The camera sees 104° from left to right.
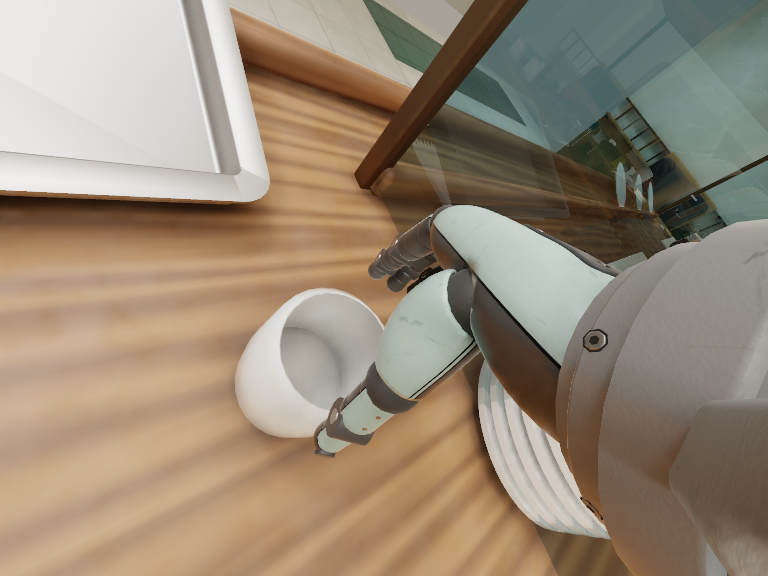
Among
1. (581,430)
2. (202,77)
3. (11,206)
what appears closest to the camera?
(581,430)

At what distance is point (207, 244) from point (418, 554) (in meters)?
0.330

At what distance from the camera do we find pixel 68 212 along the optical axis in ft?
0.732

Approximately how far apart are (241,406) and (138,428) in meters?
0.061

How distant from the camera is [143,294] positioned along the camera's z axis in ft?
0.746

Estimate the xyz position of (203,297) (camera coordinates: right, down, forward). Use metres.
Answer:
(-0.151, 0.008, 0.250)

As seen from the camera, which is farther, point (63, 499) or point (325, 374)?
point (325, 374)

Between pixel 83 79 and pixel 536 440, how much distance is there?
506mm

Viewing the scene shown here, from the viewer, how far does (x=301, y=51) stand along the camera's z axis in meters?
0.416

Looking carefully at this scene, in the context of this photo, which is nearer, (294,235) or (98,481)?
(98,481)

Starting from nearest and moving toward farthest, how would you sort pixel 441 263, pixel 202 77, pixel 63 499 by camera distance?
pixel 441 263
pixel 63 499
pixel 202 77

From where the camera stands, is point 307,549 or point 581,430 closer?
point 581,430

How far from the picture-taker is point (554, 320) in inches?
2.38

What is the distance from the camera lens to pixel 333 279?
1.100 ft

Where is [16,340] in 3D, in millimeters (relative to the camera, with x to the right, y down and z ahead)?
(-221, 32, 181)

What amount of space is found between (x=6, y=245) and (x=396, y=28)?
5.031m

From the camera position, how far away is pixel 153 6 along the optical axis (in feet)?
0.964

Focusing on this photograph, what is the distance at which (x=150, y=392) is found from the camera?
205 millimetres

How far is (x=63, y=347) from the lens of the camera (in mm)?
191

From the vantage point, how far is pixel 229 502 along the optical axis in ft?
0.668

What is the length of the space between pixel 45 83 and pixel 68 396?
0.780 feet

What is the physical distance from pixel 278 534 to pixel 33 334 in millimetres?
205

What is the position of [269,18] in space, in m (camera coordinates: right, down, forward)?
(-0.884, -2.081, 2.314)
